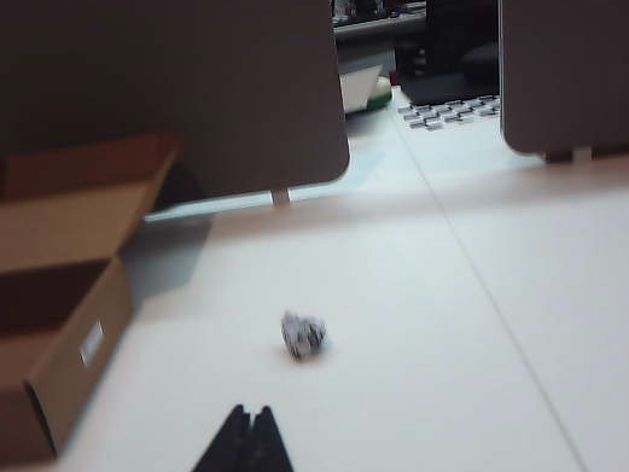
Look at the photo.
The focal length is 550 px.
Operator: How much distance separates the camera from the paper box at (23, 315) (metres)? Roughly is fine. Format: JSON
Robot: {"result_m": 0.54}
Operator: What is the depth value of the paper ball at (302, 336) (metres)? Roughly is fine. Format: JSON
Robot: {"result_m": 0.43}
Operator: Say the depth of pixel (57, 64). Report lengths in metres. Roughly is fine. Format: JSON
Robot: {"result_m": 0.66}
Operator: How far is the paper box at (23, 315) away from pixel (4, 268) (metres)? Roughly is fine. Format: JSON
Robot: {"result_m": 0.05}
Operator: pixel (4, 268) vs pixel (91, 421), which is further away
Format: JSON
Robot: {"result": "pixel (4, 268)"}
Operator: What distance separates pixel (447, 10) from the camera (metres)? Roughly is fine. Format: JSON
Robot: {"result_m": 2.68}
Operator: What's the camera depth reading for pixel (76, 229) (metres)? Roughly is fine. Format: JSON
Robot: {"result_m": 0.58}
Operator: how far is it pixel (91, 421) to the paper ball at (302, 336)
Report lengths in metres. Roughly is fine. Format: JSON
Robot: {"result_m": 0.17}
